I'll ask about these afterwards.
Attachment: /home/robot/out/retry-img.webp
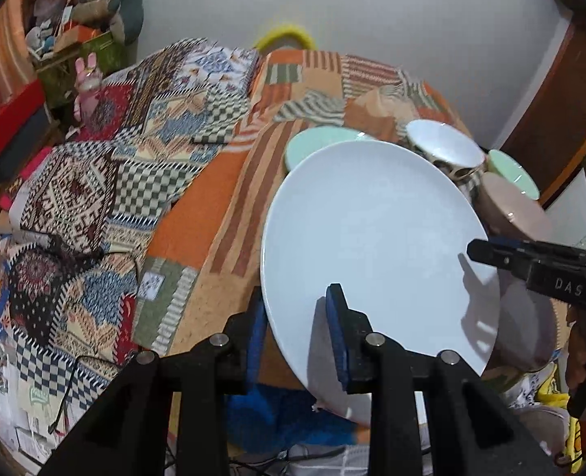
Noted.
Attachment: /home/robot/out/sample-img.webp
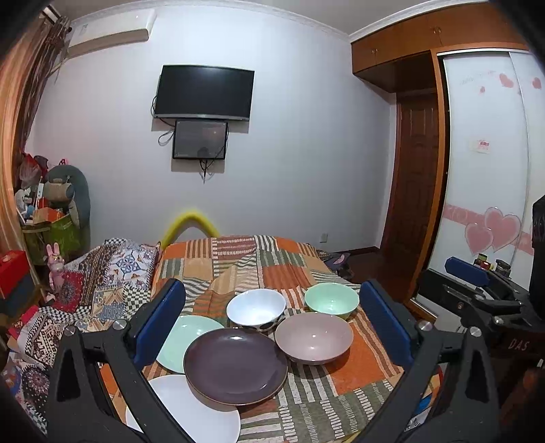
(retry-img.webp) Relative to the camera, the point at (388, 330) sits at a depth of 133mm.
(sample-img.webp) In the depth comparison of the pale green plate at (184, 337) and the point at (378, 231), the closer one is the pale green plate at (184, 337).
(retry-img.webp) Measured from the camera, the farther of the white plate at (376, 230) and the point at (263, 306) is the white plate at (376, 230).
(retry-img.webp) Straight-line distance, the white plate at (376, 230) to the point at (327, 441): 170mm.
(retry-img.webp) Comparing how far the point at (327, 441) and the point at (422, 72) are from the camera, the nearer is the point at (327, 441).
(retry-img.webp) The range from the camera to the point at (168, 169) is 402mm.
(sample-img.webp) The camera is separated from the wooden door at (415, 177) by 1833mm.
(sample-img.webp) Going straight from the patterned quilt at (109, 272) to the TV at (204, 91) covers 1324mm.
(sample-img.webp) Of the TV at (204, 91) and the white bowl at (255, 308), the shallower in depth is the white bowl.
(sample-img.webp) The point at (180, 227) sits 1536mm from the camera.
